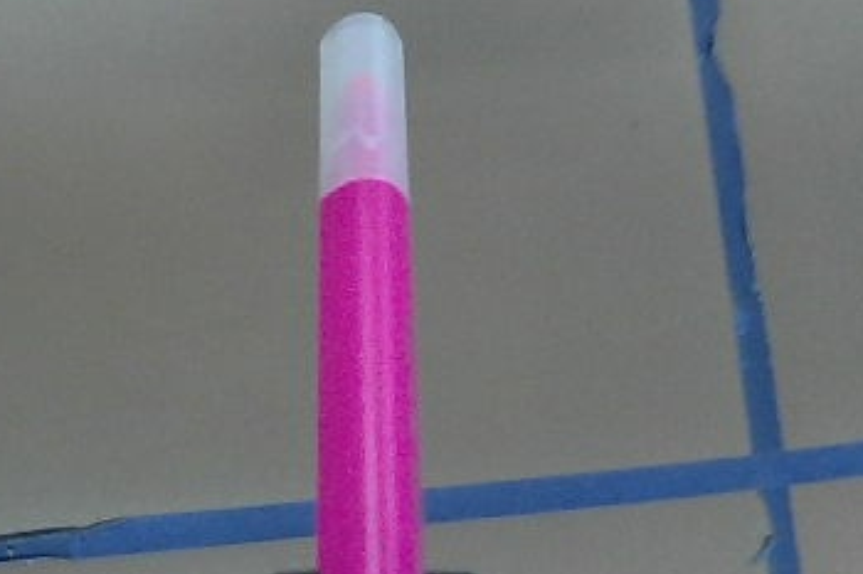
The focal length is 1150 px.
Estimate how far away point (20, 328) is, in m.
0.320
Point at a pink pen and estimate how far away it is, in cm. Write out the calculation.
Pixel: (368, 432)
Endpoints: (319, 424), (415, 419)
Span in pixels = √((415 - 319)² + (424 - 419)²) = 96 px
Actual span ≈ 1.4 cm
Distance = focal length × actual span / span in pixels = 1150 × 1.4 / 96 = 16.8 cm
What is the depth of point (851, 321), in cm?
33.7
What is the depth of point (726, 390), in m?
0.331
